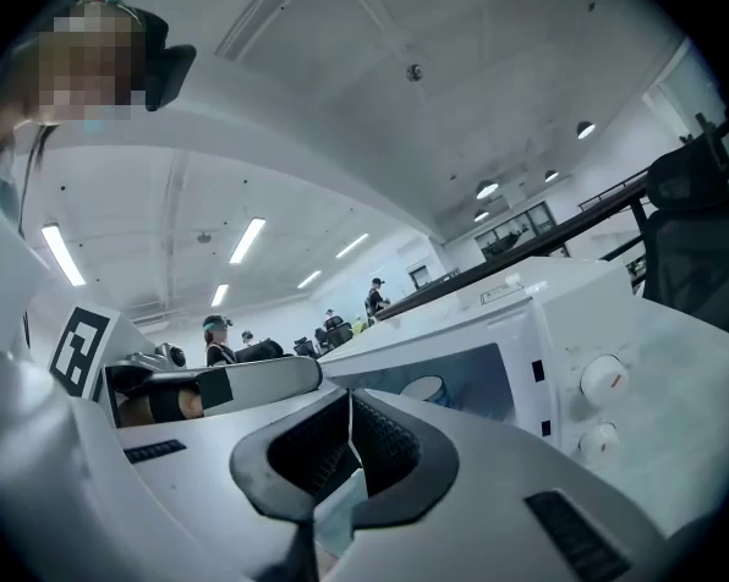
depth from camera for the spot at column 241, row 217
Roughly is fine.

9 feet.

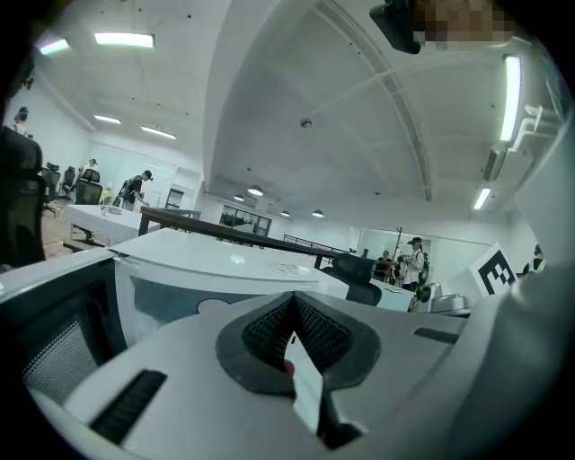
depth from camera for the spot at column 186, row 199
Roughly is fine.

12 feet.

